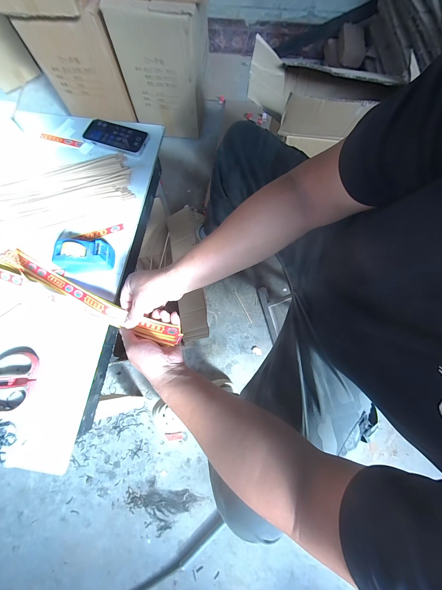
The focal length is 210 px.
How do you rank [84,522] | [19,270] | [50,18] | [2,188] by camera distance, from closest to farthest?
1. [19,270]
2. [2,188]
3. [84,522]
4. [50,18]

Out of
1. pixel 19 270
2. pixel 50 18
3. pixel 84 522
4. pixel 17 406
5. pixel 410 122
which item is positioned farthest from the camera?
pixel 50 18

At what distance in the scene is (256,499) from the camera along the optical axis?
0.751 feet

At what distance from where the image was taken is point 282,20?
113.1 cm

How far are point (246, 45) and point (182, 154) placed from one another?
2.710 ft

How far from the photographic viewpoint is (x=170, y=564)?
0.62m

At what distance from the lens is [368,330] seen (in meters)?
0.26

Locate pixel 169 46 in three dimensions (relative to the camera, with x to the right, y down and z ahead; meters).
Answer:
(-0.192, -0.914, 0.788)

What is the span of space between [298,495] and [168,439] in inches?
25.58

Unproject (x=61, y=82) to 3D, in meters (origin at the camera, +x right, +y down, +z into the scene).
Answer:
(-0.699, -0.925, 0.919)

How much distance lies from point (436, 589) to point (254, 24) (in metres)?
1.92

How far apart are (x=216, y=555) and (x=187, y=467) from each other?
24.0cm

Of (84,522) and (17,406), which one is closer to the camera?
(17,406)

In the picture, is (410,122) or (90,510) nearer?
(410,122)

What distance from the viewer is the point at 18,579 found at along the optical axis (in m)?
0.61

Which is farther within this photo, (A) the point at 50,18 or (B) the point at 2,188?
(A) the point at 50,18

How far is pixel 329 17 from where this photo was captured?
1.11m

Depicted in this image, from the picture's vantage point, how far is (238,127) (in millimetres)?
466

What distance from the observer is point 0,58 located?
1.11 metres

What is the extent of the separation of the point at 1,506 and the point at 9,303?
756 mm

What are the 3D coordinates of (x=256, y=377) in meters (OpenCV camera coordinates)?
(0.069, 0.164, 0.418)

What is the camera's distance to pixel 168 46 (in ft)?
2.59

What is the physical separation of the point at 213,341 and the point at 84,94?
4.096ft
